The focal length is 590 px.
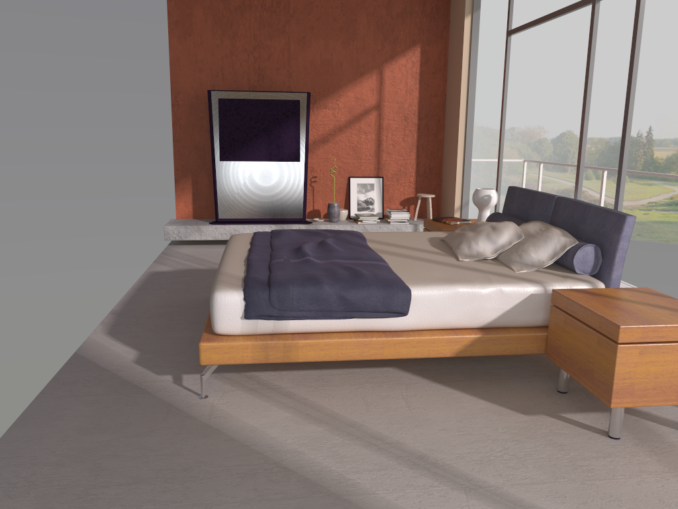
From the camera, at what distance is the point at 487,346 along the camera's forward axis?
3225 millimetres

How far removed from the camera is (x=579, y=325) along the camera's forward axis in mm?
2892

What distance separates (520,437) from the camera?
107 inches

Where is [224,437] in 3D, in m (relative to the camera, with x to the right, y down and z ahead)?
(-0.52, 0.84, 2.70)

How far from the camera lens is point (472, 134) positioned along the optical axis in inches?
282

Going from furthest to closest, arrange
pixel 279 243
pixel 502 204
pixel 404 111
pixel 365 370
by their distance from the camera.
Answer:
pixel 502 204, pixel 404 111, pixel 279 243, pixel 365 370

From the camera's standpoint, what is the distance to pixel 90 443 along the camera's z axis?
2.62 meters

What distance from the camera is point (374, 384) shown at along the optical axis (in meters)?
3.28

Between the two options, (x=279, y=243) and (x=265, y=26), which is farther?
(x=265, y=26)

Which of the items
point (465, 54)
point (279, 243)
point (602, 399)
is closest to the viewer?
point (602, 399)

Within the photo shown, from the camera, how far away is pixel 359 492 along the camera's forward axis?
2291 mm

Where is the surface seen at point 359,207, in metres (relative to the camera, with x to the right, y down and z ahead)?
(0.27, -0.62, 7.71)

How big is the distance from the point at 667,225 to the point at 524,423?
837 inches

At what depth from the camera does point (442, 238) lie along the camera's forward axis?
449cm

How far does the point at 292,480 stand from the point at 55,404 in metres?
1.41

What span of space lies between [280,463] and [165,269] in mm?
3850

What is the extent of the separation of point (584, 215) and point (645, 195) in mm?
20012

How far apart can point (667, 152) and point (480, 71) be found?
299 inches

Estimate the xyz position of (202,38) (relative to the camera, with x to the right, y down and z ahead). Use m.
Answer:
(-1.65, -2.63, 7.14)

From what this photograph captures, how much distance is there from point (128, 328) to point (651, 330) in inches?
129

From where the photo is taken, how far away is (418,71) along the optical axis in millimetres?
7529

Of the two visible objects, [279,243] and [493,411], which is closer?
[493,411]

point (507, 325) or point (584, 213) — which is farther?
point (584, 213)
